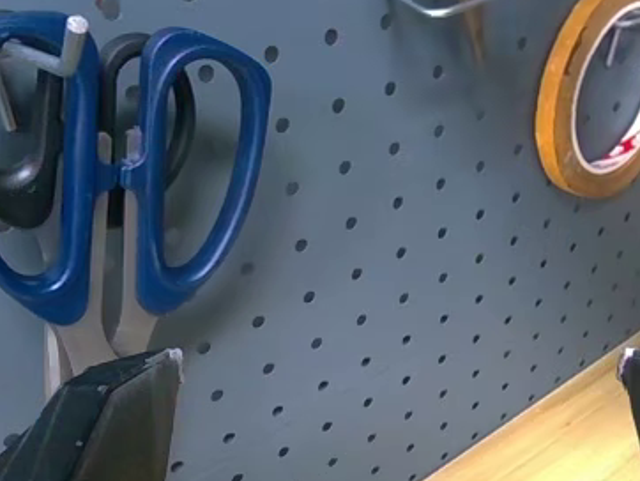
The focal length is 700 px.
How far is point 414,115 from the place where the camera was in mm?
277

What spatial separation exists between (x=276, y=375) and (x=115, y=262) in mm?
114

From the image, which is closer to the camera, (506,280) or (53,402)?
(53,402)

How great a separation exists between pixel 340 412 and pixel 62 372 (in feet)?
0.485

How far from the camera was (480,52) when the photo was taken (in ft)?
0.933

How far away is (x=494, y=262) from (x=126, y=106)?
0.206 meters

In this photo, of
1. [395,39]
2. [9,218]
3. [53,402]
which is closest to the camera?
[53,402]

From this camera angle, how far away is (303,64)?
0.240 m

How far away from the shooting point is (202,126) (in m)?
0.228

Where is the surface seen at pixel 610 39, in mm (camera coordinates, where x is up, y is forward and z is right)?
(94, 331, 136)

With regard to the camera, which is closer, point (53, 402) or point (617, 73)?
point (53, 402)

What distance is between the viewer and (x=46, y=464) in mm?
69

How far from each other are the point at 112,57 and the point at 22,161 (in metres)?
0.034

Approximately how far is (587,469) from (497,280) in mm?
122

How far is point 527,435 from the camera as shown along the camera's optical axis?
39.4 cm

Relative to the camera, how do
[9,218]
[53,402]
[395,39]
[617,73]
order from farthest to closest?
[617,73] → [395,39] → [9,218] → [53,402]

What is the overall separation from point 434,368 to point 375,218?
0.101 metres

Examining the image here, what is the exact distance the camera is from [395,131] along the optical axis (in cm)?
27.4

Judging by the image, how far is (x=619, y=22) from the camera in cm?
31.6

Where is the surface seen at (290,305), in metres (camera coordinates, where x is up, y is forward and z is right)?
(-0.026, 0.276, -0.012)

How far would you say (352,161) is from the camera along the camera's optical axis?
0.267 m

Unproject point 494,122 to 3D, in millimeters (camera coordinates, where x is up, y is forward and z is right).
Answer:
(50, 306, 75)

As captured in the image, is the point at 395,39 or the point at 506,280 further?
the point at 506,280
